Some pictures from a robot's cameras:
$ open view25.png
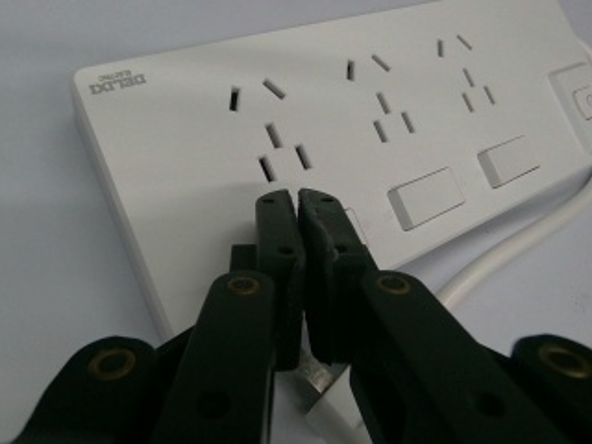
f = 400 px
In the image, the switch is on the right.
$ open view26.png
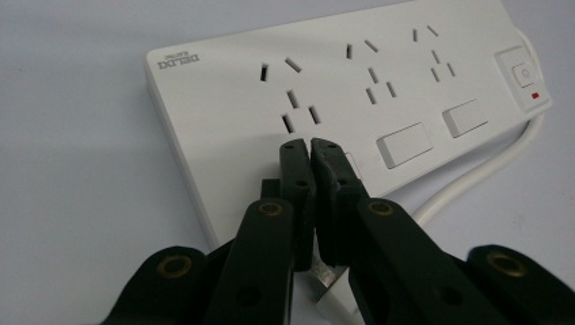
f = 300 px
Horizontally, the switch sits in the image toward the right.
